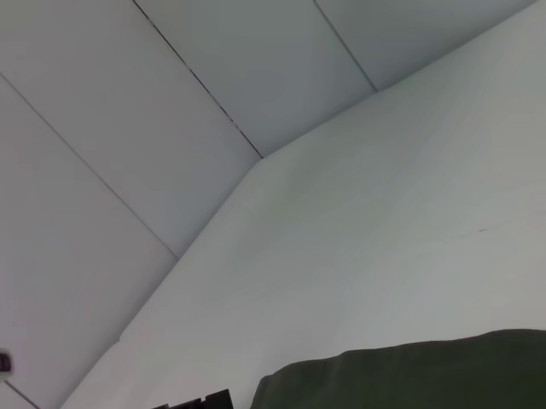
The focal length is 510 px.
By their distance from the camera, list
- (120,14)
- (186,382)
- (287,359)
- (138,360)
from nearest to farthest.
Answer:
1. (287,359)
2. (186,382)
3. (138,360)
4. (120,14)

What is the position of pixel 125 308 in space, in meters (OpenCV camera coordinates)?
(-0.293, 0.197, 1.003)

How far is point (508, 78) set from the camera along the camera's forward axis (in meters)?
0.674

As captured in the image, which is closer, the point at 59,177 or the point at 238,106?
the point at 59,177

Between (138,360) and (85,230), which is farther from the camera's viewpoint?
(85,230)

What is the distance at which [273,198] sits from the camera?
3.210 feet

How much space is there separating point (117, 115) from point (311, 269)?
671 millimetres

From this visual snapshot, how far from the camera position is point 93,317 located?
0.956 m

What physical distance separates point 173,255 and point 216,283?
32.6 cm

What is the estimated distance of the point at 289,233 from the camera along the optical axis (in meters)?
0.767

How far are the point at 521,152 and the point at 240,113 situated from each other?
0.853 metres

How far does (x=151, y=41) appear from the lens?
1.201 meters

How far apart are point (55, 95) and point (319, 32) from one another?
0.531 m

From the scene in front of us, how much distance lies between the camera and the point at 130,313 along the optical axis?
39.65 inches

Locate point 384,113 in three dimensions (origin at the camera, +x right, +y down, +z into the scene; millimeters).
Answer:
(188, -165, 915)

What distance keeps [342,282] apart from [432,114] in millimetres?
340

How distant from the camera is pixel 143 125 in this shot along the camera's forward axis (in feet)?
3.733

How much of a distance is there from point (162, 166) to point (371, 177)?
0.578 m

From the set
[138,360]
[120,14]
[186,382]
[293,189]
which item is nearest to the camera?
[186,382]

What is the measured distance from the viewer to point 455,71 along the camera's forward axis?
84.3 cm

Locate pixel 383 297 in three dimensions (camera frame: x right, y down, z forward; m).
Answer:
(0.095, 0.082, 0.466)

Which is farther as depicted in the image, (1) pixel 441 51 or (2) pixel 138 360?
(1) pixel 441 51

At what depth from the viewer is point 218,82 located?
123.8 centimetres
